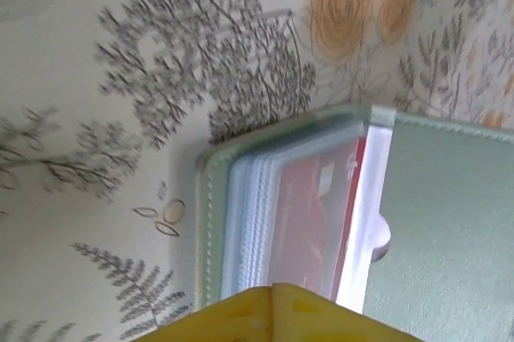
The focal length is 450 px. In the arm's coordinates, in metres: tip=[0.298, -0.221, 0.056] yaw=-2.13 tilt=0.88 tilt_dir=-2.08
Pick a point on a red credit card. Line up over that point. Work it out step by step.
Red credit card: at (318, 187)
Spot straight below the gripper: (153, 236)
Gap right in the image ~ 0.053 m
Gap up in the image ~ -0.002 m
Image right, in the arm's axes = (cos(yaw), sin(yaw)) = (cos(-2.13), sin(-2.13)) = (-0.531, -0.848)
Image up, in the arm's axes = (-sin(yaw), cos(yaw)) = (0.848, -0.531)
Move = gap right * image right + gap up * image up = 0.053 * (-0.531, -0.848) + (-0.002) * (0.848, -0.531) = (-0.030, -0.044) m
Target = tip + move = (0.298, -0.221) + (-0.030, -0.044) = (0.268, -0.265) m
Length of the move = sqrt((-0.030)**2 + (-0.044)**2) = 0.053 m
Lined up before the move (within 0.02 m)? 0.053 >= 0.02, so no
